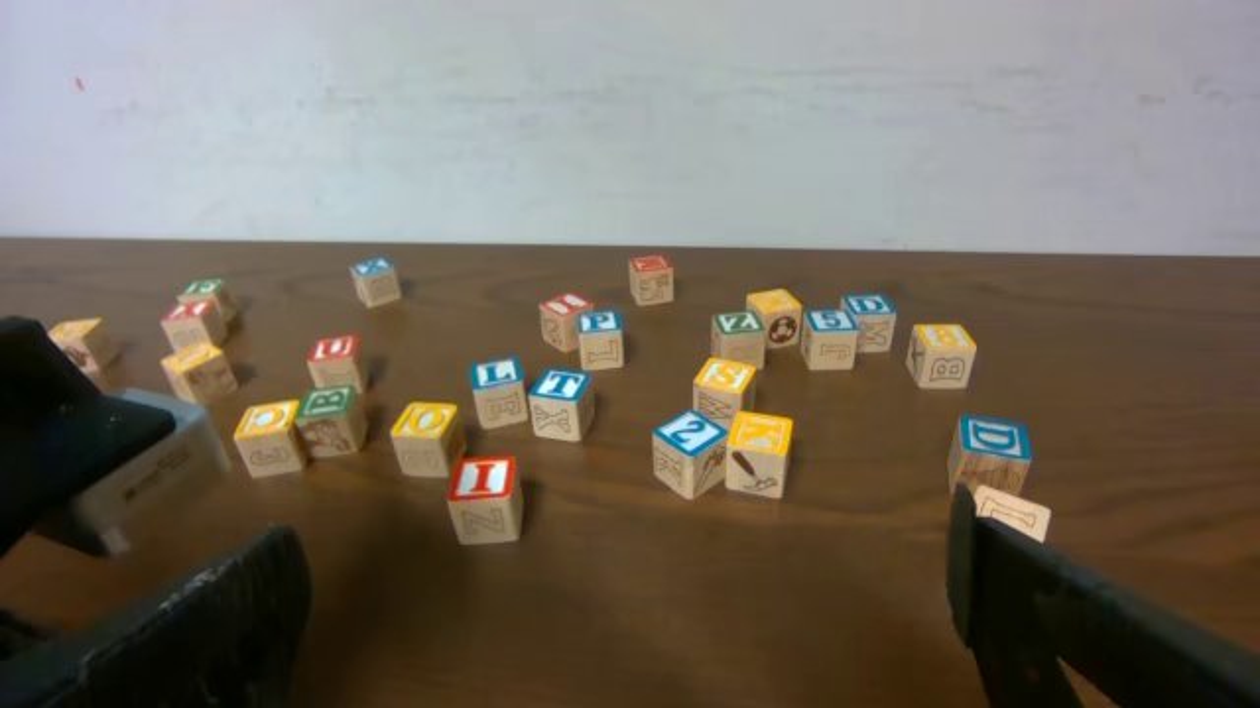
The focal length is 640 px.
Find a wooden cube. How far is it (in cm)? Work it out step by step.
Position in the image: (483, 500)
Opposite edges: (486, 457), (486, 541)
Size in the image = 541 - 457 = 84 px
Actual size ≈ 4.1 cm
Depth = focal length × actual size / size in the image = 640 × 4.1 / 84 = 31.2 cm
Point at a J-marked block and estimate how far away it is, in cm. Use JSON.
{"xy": [991, 453], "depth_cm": 31.6}
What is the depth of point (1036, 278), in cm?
52.4
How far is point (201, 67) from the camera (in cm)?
60.4
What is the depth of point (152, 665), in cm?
6.4
